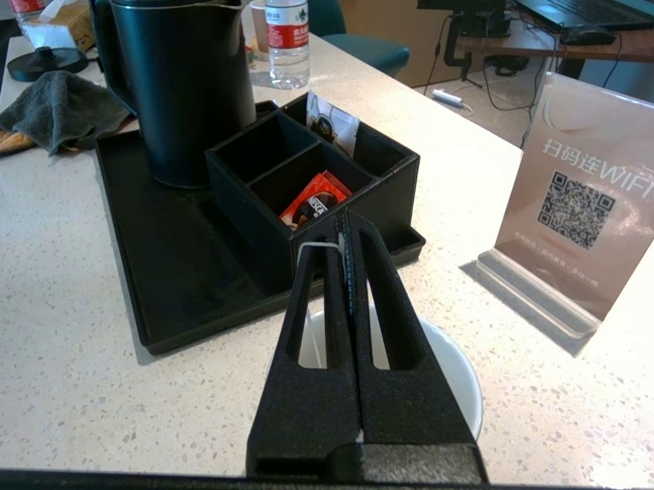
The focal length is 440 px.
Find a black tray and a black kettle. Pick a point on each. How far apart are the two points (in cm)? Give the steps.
Black tray: pixel (202, 291), depth: about 36.6 cm
Black kettle: pixel (172, 45), depth: about 40.0 cm
Offset in the image plane: about 22.4 cm
Depth offset = 40.0 - 36.6 = 3.4 cm
Distance = sqrt(offset in the image plane^2 + depth offset^2) = sqrt(22.4^2 + 3.4^2) = 22.7 cm
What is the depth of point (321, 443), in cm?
6.7
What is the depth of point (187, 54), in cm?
40.7
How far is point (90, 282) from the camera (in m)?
0.39
